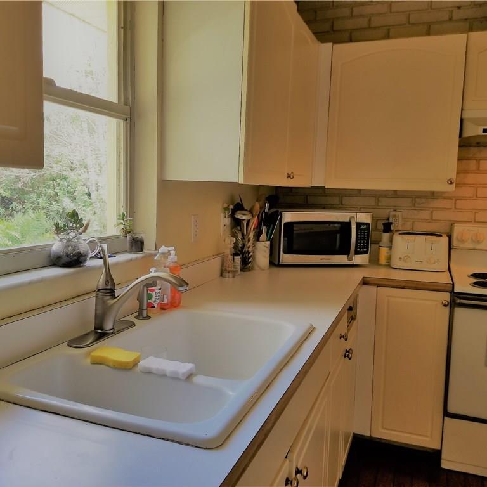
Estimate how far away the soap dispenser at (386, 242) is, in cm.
287.6
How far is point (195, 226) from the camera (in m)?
2.091
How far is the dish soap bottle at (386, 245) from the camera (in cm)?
287.6
